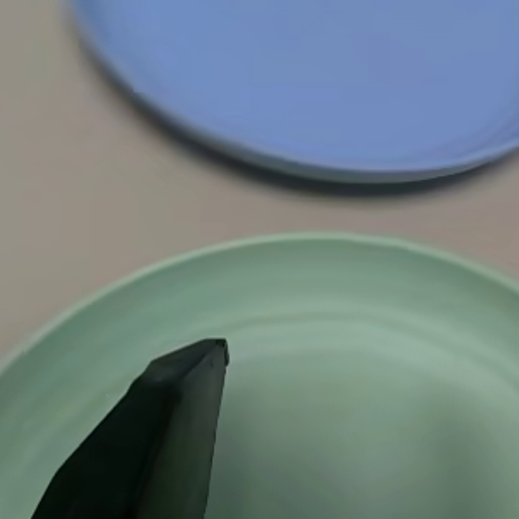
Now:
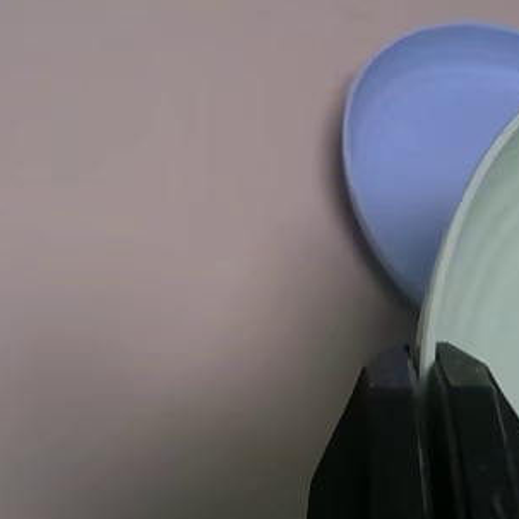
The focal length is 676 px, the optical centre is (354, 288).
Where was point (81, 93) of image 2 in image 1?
out of view
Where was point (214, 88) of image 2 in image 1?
out of view
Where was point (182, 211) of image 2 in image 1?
out of view
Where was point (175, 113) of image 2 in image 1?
out of view
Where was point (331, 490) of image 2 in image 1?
on the gripper
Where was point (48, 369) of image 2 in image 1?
out of view
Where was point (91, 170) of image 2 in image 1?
out of view
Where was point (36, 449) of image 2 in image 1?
out of view
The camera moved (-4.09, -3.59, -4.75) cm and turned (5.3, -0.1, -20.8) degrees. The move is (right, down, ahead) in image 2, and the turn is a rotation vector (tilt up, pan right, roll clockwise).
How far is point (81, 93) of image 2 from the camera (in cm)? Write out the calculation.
Same point in image 1: out of view, so can't triangulate
Depth by eye ≈ 27.2 cm
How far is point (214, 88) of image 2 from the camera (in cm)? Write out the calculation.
Same point in image 1: out of view, so can't triangulate
Depth by eye ≈ 29.5 cm
